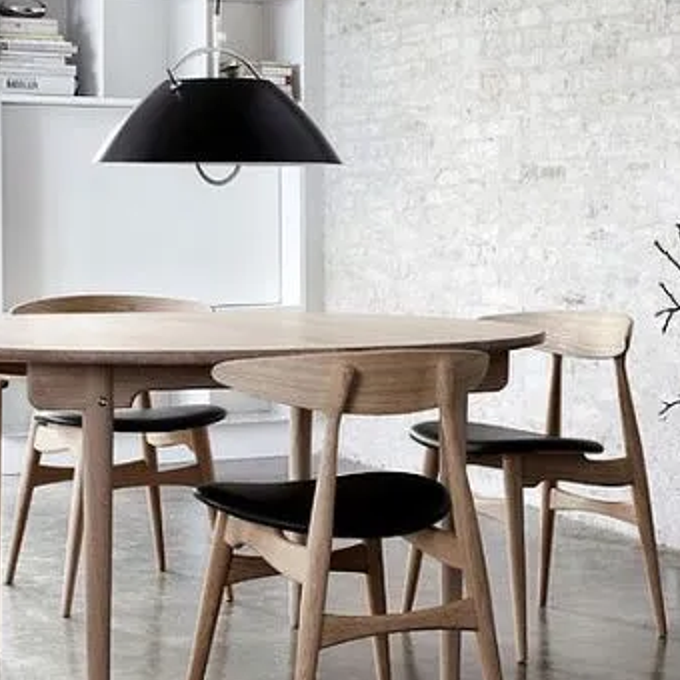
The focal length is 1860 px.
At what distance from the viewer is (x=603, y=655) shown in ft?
14.9

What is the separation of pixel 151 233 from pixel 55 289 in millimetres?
471

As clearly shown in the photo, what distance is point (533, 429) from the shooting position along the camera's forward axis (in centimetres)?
661

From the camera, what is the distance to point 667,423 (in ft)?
19.6

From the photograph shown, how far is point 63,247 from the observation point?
300 inches

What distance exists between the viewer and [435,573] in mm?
5511

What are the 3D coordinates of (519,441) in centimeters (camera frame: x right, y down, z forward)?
(44, 24, 456)

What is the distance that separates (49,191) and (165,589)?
107 inches

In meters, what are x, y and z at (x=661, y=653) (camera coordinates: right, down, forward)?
(0.78, 0.76, 4.58)

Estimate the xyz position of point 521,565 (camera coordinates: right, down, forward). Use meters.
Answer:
(0.43, 0.53, 4.47)

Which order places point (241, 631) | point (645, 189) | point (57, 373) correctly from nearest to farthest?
1. point (57, 373)
2. point (241, 631)
3. point (645, 189)

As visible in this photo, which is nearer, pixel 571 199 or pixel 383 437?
pixel 571 199

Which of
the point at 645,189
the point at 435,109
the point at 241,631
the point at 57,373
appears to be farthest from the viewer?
the point at 435,109

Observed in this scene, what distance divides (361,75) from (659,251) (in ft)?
6.88

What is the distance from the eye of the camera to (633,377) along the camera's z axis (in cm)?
613

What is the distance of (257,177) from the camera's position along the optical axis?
7974mm

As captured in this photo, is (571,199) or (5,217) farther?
(5,217)

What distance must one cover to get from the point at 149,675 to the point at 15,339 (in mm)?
882

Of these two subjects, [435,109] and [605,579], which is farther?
[435,109]

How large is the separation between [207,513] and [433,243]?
1464mm

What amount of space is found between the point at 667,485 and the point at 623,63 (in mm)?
1369

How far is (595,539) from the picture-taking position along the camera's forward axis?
6103mm

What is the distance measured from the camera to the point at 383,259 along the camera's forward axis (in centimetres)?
753
